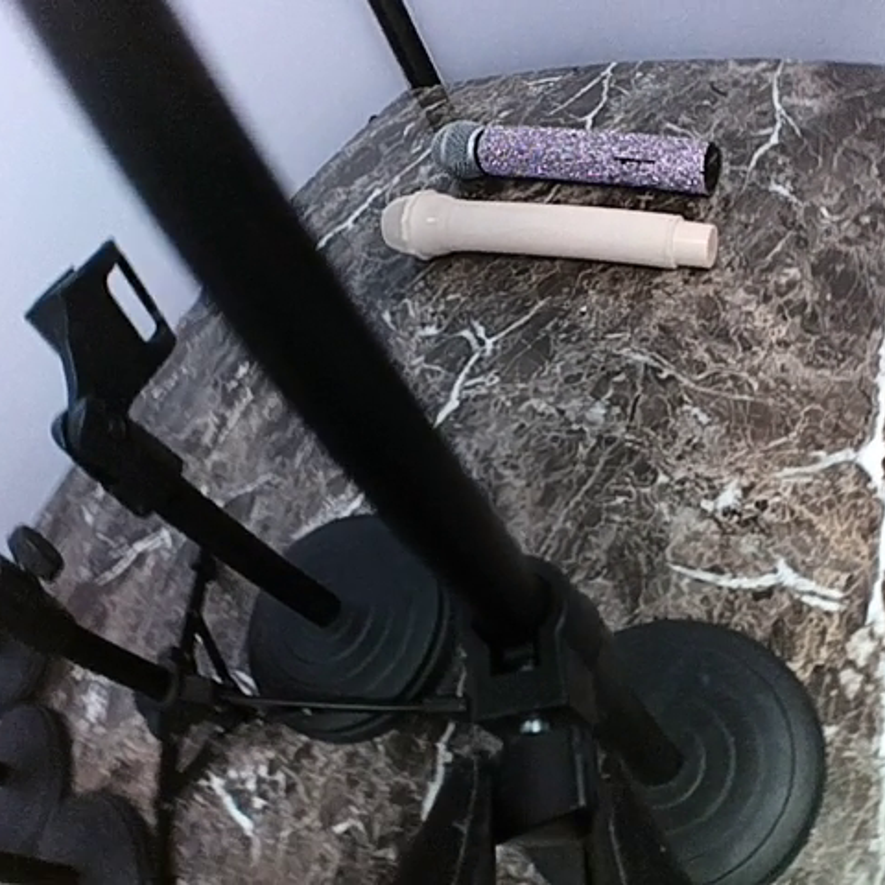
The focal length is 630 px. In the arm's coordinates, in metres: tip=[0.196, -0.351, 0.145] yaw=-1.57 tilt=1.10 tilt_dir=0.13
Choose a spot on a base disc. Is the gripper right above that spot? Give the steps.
Base disc: at (734, 815)
Where the gripper would land: (636, 824)
Offset right in the image ≈ 0.034 m
Offset up in the image ≈ -0.002 m
Image right, in the arm's axes = (cos(yaw), sin(yaw)) = (cos(-1.57), sin(-1.57)) = (0.001, -1.000)
Image up, in the arm's axes = (-sin(yaw), cos(yaw)) = (1.000, 0.001)
Move = offset right × image right + offset up × image up = 0.034 × (0.001, -1.000) + (-0.002) × (1.000, 0.001) = (-0.002, -0.034) m
Goal = tip + move = (0.196, -0.351) + (-0.002, -0.034) = (0.194, -0.385) m
Length of the move = √((-0.002)² + (-0.034)²) = 0.034 m
Lined up (within 0.02 m)? 0.034 ≥ 0.02, so no
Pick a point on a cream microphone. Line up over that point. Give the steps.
Cream microphone: at (426, 222)
Where the gripper would land: (636, 824)
Offset right in the image ≈ -0.096 m
Offset up in the image ≈ 0.352 m
Image right, in the arm's axes = (cos(yaw), sin(yaw)) = (cos(-1.57), sin(-1.57)) = (0.001, -1.000)
Image up, in the arm's axes = (-sin(yaw), cos(yaw)) = (1.000, 0.001)
Move = offset right × image right + offset up × image up = -0.096 × (0.001, -1.000) + 0.352 × (1.000, 0.001) = (0.352, 0.096) m
Goal = tip + move = (0.196, -0.351) + (0.352, 0.096) = (0.548, -0.255) m
Length of the move = √(0.352² + 0.096²) = 0.365 m
Already lined up (within 0.02 m)? 0.365 ≥ 0.02, so no
